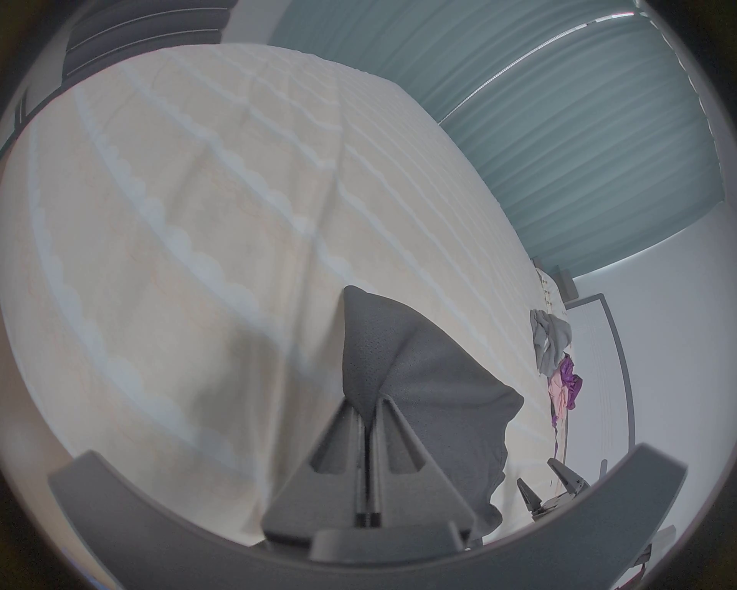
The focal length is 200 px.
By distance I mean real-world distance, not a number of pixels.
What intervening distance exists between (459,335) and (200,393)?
0.255 meters

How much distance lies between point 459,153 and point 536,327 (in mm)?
866

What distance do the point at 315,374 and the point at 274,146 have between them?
0.198 m

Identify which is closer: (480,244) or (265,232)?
(265,232)

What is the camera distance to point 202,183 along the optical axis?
0.339 feet

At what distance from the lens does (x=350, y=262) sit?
16.6 centimetres

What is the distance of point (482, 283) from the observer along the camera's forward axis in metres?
0.337

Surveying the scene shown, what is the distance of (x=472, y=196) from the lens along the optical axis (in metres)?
0.540

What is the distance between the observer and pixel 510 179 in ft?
3.518

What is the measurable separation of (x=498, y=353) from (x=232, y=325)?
0.373m

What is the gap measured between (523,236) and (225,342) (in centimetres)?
186.2

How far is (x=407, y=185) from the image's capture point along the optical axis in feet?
0.915

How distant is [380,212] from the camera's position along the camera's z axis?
0.215 m

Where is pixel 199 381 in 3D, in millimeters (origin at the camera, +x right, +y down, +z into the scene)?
(-87, 44, 79)

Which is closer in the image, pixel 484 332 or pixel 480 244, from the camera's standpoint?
pixel 484 332

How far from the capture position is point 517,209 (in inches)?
46.81

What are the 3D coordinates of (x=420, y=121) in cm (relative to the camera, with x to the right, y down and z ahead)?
(19.8, -65.6, 58.8)

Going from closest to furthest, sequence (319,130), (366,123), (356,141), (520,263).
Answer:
1. (319,130)
2. (356,141)
3. (366,123)
4. (520,263)

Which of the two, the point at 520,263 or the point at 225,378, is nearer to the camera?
the point at 225,378

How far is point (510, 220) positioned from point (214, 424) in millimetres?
1797

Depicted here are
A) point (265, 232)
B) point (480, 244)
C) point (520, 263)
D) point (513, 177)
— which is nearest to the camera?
point (265, 232)

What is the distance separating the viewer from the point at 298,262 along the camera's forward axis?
0.135m

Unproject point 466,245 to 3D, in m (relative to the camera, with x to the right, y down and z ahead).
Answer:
(0.187, -0.095, 0.348)
